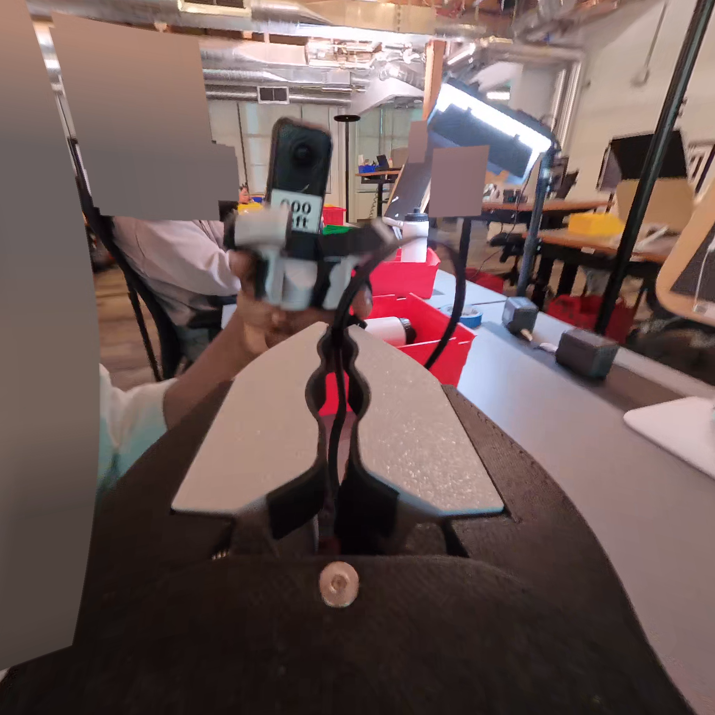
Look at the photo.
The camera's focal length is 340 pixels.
Q1. Tell me the distance between point (402,312) and point (556,549). Measure in cm.
A1. 63.4

Q2. Tell me the distance between point (710,535) and point (419,340). Measure in cm.
A2. 42.6

Q3. Tell me the distance between point (655,120) and point (265,470). Measure in cm.
A3. 593.3

Q4. How far away does point (710,535) sit from the point where this was shot (cm)?
A4. 34.1

Q5. In terms of depth, which comes first from the camera: point (265,470) or point (402,312)?
A5. point (265,470)

Q6. I'm trying to figure out if point (419,340) or point (655,120) is closer to the camera. Which?
A6. point (419,340)

Q7. How far is point (556,549) from me, looking through this camera (cm)?
A7. 6.1

